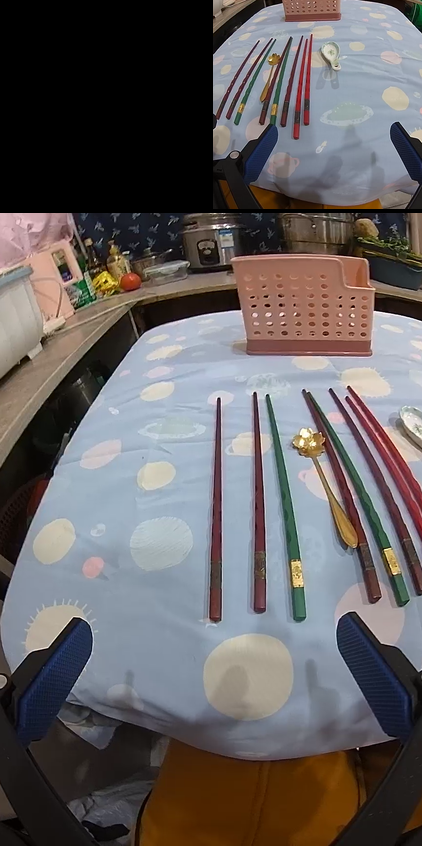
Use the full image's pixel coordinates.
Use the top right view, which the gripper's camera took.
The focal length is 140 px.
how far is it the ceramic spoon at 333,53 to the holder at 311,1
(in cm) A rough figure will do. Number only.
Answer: 21
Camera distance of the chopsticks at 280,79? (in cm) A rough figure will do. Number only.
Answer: 23
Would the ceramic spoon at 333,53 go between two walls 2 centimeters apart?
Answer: nope
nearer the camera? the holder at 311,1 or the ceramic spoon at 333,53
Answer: ceramic spoon
